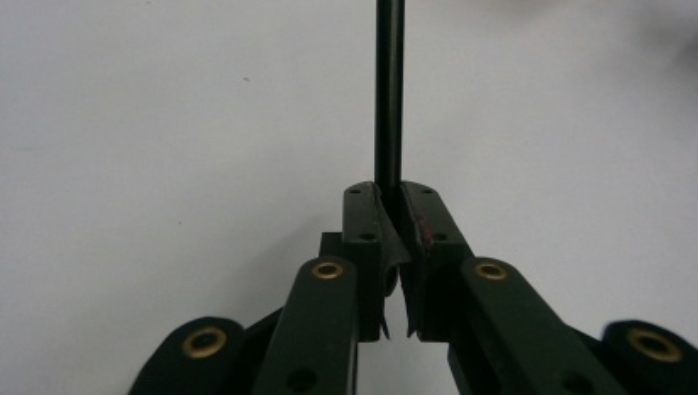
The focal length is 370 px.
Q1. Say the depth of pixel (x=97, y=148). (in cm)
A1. Pixel (x=97, y=148) sits about 14.1 cm away.

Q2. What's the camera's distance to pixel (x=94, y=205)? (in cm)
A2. Maybe 12.8 cm.

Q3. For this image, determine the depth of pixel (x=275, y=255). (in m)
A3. It's about 0.130 m away.

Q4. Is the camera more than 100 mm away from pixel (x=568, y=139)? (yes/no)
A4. Yes

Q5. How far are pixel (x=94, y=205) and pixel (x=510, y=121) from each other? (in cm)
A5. Approximately 19.3 cm.

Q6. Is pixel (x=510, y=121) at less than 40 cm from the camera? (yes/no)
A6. Yes

